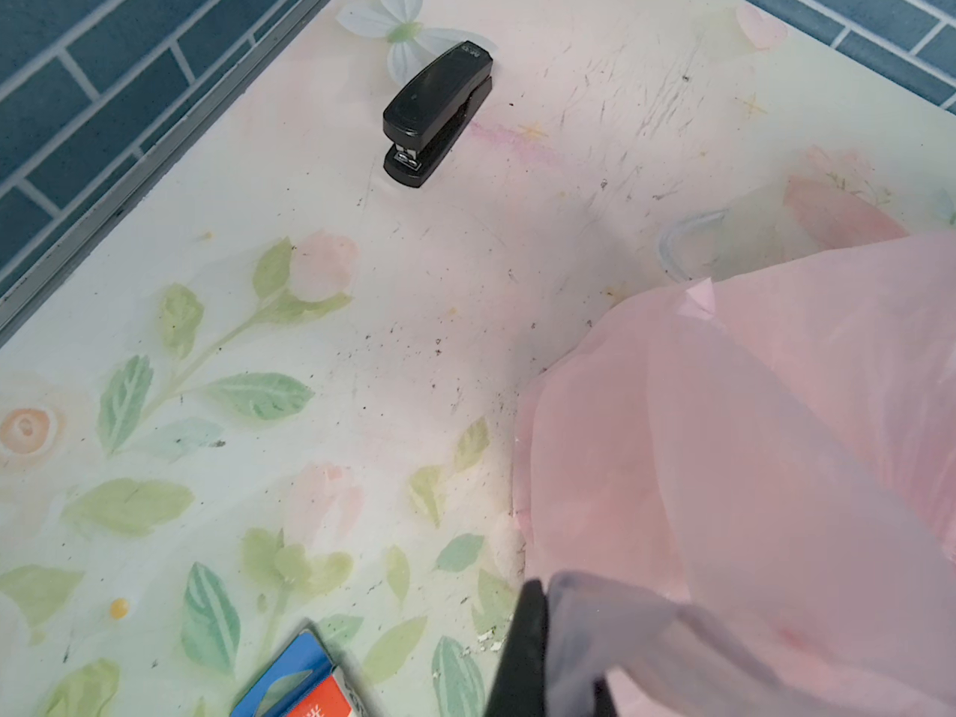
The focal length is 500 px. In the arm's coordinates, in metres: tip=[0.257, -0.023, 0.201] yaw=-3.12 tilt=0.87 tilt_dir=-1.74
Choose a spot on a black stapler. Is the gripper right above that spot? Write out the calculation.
Black stapler: at (440, 118)
Going straight down, the gripper lands at: (539, 602)
Error right in the picture ≈ -0.028 m
Error up in the picture ≈ 0.239 m
Picture right, in the arm's axes = (cos(yaw), sin(yaw)) = (cos(-3.12), sin(-3.12)) = (-1.000, -0.022)
Picture up, in the arm's axes = (-sin(yaw), cos(yaw)) = (0.022, -1.000)
Move = error right × picture right + error up × picture up = -0.028 × (-1.000, -0.022) + 0.239 × (0.022, -1.000) = (0.033, -0.238) m
New position = tip + move = (0.257, -0.023) + (0.033, -0.238) = (0.290, -0.261) m
Distance to move = √(0.033² + (-0.238)²) = 0.240 m
Lined up (within 0.02 m)? 0.240 ≥ 0.02, so no
